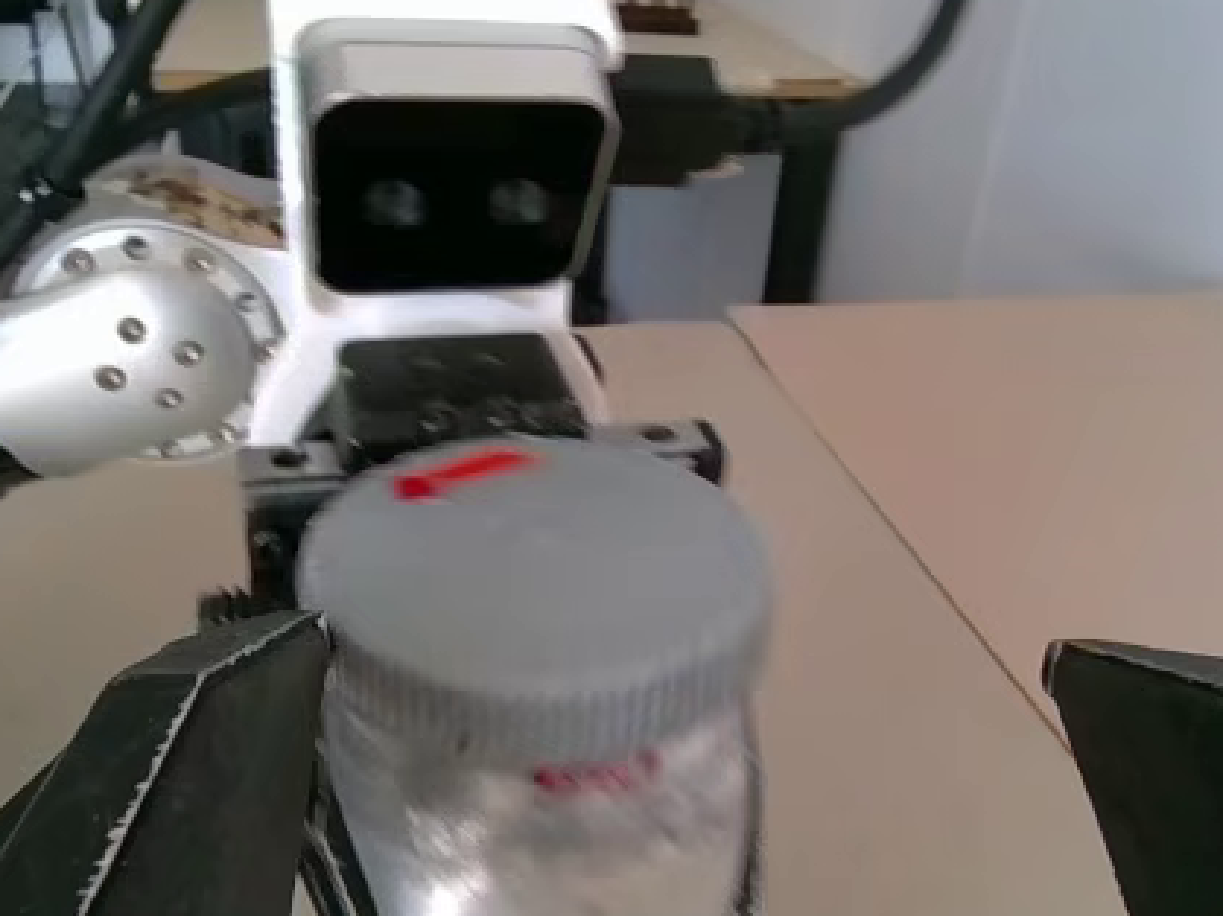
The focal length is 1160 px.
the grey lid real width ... 46 mm
